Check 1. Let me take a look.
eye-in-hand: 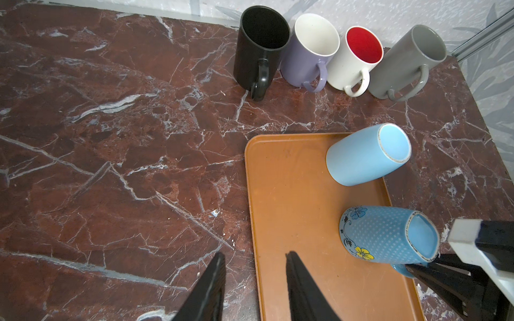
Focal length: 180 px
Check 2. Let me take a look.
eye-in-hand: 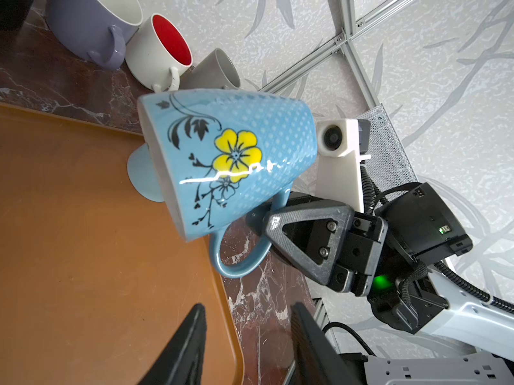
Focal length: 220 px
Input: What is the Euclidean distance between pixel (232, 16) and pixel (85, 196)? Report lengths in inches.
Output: 20.0 inches.
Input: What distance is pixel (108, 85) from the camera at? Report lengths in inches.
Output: 12.3 inches.
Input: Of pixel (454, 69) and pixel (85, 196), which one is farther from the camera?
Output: Pixel (454, 69).
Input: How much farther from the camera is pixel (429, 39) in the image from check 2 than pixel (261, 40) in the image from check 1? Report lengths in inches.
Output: 12.0 inches.
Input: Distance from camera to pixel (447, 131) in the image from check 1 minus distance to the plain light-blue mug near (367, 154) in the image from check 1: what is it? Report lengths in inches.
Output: 7.4 inches.
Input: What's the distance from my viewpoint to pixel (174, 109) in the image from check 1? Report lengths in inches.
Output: 12.2 inches.
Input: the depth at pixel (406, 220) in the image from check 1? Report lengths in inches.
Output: 9.0 inches.
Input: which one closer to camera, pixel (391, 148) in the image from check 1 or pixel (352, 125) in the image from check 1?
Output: Pixel (391, 148) in the image from check 1.
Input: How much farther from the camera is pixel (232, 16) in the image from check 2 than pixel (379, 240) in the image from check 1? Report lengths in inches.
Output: 10.7 inches.
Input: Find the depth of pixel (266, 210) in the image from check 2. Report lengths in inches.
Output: 6.5 inches.
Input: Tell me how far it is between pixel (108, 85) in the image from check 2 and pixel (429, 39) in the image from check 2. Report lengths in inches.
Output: 32.0 inches.
